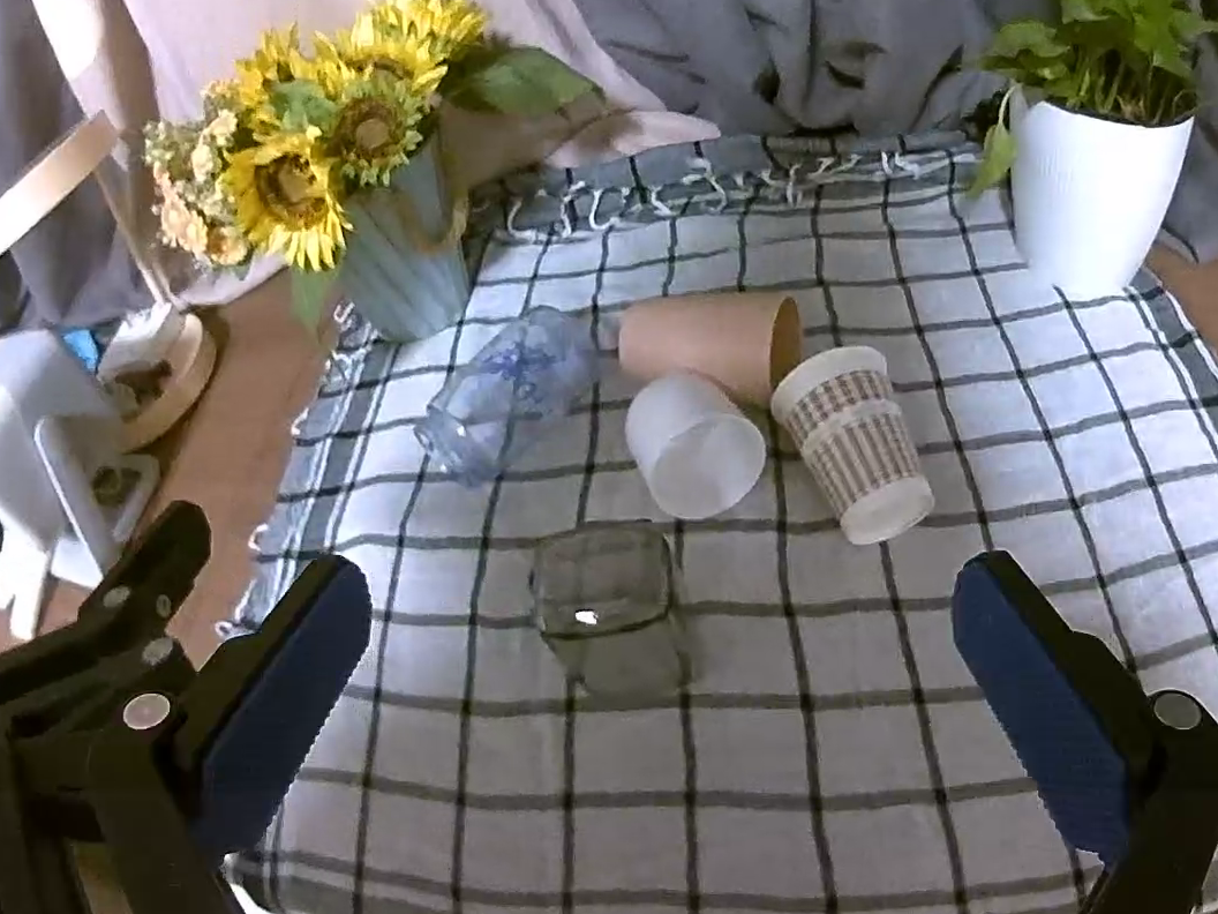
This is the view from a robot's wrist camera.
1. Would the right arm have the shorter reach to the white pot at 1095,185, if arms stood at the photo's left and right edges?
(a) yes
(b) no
a
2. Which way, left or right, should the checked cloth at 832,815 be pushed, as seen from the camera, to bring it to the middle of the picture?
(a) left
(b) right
a
